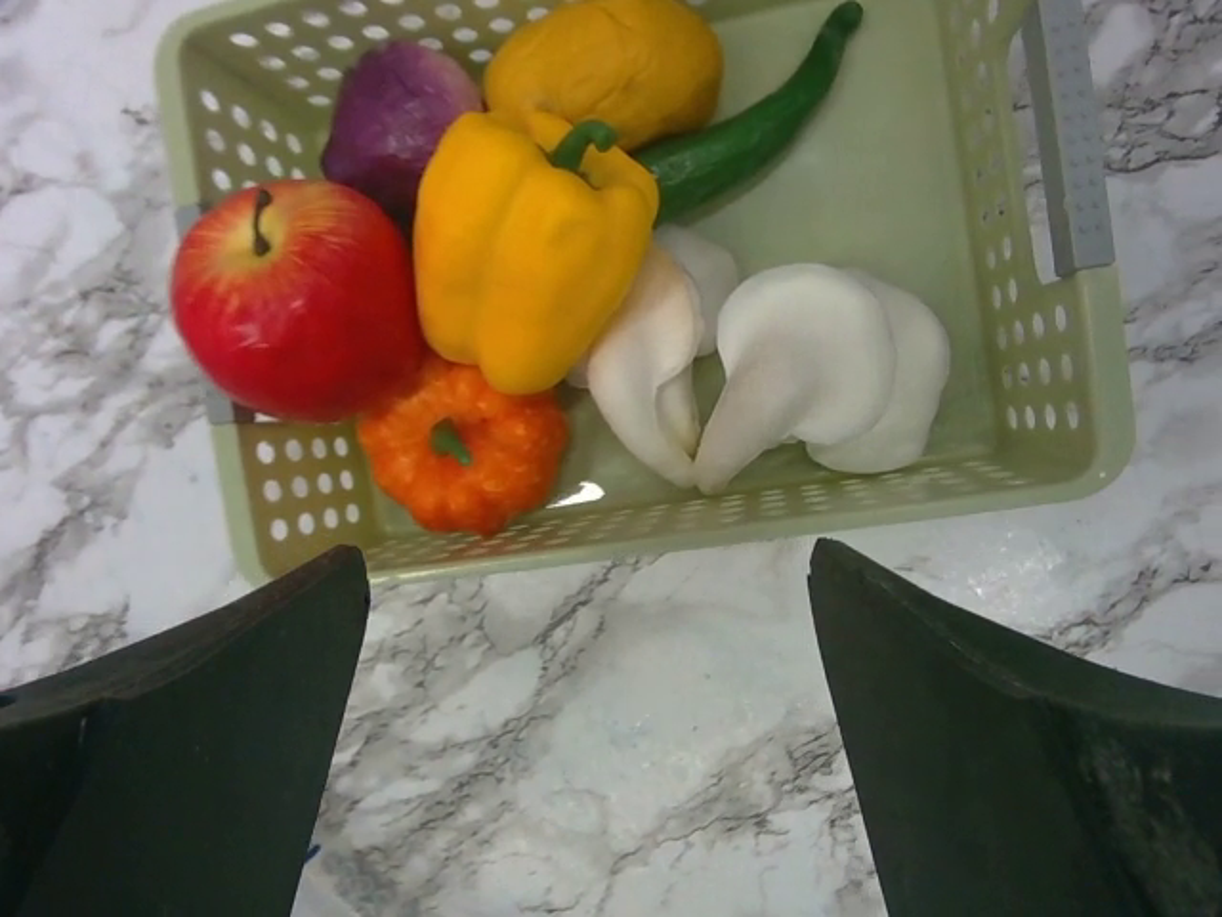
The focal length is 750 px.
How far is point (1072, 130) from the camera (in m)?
0.209
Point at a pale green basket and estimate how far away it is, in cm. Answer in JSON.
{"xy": [902, 182], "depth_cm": 29.4}
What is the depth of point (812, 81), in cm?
28.0
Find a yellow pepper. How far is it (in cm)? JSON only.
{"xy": [531, 234], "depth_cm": 21.6}
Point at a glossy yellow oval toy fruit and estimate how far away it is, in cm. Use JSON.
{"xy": [634, 65], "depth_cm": 25.2}
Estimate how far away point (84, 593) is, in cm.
38.2
